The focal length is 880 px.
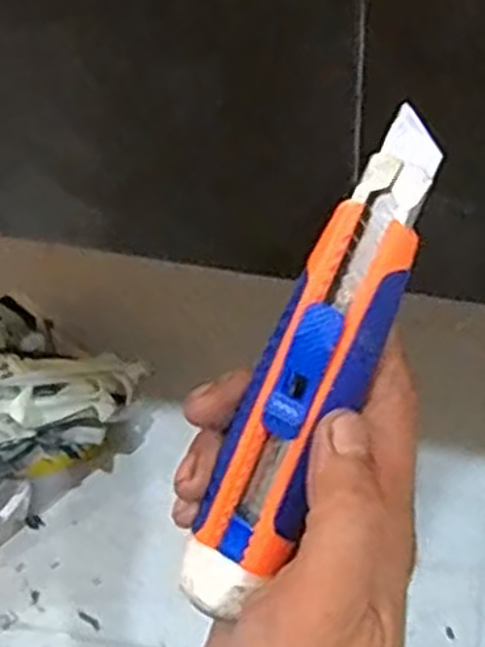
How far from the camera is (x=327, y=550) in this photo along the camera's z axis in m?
0.23

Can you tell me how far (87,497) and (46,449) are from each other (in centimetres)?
9.7

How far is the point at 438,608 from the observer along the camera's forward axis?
34.20 inches

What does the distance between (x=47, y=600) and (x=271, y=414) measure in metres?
0.75

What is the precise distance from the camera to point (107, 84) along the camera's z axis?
0.31 m

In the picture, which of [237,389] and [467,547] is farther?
[467,547]

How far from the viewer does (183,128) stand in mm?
318

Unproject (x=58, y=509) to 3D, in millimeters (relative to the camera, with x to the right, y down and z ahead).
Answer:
(-204, 208, 989)

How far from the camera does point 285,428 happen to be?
0.27 metres

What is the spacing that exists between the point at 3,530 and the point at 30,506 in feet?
0.12

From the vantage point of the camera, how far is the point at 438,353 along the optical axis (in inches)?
40.79

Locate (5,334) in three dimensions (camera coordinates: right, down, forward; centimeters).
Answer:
(-26.3, 1.4, 101.0)

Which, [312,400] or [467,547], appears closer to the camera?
[312,400]

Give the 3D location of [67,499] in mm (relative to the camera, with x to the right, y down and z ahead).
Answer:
(-195, 197, 995)

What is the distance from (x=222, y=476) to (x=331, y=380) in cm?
4.9

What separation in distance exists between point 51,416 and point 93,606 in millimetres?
205

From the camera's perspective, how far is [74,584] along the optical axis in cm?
94.2

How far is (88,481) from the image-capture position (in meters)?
1.00

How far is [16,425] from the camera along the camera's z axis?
942 mm

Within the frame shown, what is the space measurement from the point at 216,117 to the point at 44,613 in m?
0.74
